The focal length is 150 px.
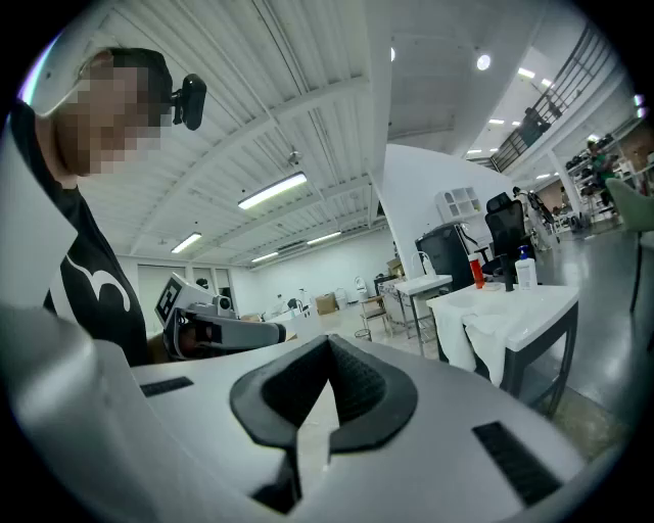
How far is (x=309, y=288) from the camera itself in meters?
5.546

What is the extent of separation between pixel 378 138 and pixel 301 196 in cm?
189.2

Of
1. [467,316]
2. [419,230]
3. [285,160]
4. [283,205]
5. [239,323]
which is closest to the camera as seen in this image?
[239,323]

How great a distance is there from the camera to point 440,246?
1.667 m

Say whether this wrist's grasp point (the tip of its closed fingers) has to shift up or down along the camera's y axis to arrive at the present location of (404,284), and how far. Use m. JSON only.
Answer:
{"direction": "down", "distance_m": 0.261}

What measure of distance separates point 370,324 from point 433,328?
53.64 inches

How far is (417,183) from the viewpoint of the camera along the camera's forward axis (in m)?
2.950

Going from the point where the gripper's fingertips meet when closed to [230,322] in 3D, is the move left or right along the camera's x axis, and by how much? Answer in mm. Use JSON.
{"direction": "left", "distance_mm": 91}

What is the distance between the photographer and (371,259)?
5389 millimetres

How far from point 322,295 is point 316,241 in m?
1.953

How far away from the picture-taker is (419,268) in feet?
6.901

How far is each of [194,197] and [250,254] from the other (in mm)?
3292

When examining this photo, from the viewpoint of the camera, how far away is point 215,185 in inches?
75.66

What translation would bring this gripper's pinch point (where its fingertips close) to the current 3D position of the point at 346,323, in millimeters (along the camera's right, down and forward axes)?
(441, 1525, 3534)

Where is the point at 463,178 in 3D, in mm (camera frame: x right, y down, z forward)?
(3168, -1930, 2699)

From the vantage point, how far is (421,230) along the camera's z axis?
8.827 feet

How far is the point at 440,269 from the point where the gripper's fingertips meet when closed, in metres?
2.124

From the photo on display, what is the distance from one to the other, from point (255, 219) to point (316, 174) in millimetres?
1795

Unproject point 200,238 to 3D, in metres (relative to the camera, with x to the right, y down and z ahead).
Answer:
(-3.300, -0.545, 3.263)

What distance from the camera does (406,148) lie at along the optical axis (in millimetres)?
3160

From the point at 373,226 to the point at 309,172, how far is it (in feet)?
11.515

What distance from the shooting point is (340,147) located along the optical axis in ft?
6.676

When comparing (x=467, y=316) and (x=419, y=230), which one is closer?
(x=467, y=316)

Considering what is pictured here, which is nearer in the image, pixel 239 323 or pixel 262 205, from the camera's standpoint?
pixel 239 323

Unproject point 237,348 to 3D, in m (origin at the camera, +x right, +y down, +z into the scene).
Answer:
(-0.092, 0.089, 0.128)

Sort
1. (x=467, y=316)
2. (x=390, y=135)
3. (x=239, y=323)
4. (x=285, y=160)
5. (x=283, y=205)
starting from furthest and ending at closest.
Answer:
(x=390, y=135) → (x=283, y=205) → (x=285, y=160) → (x=467, y=316) → (x=239, y=323)
